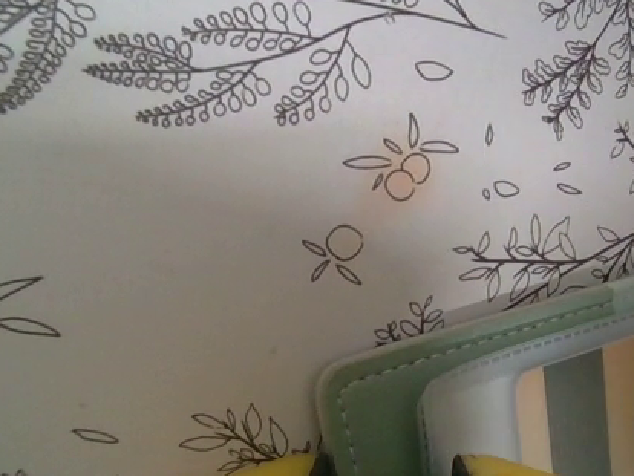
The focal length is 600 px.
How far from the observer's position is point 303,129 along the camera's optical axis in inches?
3.48

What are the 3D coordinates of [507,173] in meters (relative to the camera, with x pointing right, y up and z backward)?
(0.033, 0.011, -0.101)

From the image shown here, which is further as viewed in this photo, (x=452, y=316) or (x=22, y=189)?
(x=452, y=316)

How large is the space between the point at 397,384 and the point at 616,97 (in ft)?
0.220

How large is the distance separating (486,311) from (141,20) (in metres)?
0.069

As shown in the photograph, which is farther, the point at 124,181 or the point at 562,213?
the point at 562,213

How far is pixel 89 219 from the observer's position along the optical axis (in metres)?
0.080

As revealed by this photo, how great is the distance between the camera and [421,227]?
0.315 ft

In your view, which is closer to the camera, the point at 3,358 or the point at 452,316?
the point at 3,358

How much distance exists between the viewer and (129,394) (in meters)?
0.084

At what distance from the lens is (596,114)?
0.347 ft

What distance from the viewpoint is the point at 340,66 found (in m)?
0.089

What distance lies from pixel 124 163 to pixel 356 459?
0.182 feet

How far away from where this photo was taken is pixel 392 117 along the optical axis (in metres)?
0.093

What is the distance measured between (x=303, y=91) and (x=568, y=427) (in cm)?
7.6

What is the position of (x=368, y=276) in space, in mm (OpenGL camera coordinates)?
(8, -6, -94)

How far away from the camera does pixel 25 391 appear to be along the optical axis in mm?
80

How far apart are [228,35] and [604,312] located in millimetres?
81

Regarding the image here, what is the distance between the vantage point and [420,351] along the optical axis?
0.096 meters

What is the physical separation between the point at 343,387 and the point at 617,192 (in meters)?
0.065

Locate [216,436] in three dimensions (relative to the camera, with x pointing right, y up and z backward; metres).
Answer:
(-0.015, -0.029, -0.088)
